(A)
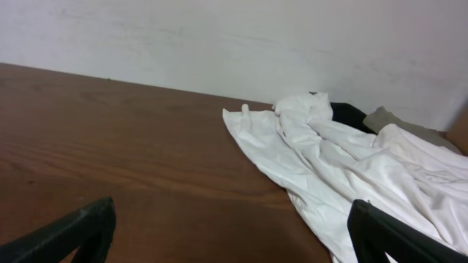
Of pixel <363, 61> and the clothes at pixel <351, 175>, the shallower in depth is the clothes at pixel <351, 175>.
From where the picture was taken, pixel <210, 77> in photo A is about 23 in away.
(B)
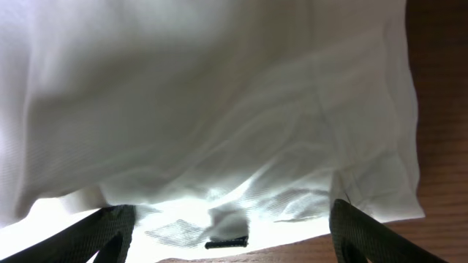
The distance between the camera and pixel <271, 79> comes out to 3 in.
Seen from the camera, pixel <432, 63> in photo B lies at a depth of 3 in.
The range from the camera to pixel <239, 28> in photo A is 21 in.
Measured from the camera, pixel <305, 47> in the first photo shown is 21 in away.
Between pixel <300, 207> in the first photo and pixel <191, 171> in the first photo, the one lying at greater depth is pixel <191, 171> in the first photo.
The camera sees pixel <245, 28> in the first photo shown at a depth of 21 in.
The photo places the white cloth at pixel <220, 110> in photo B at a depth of 3 in.
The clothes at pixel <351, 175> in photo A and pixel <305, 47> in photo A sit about 13 in from each other.
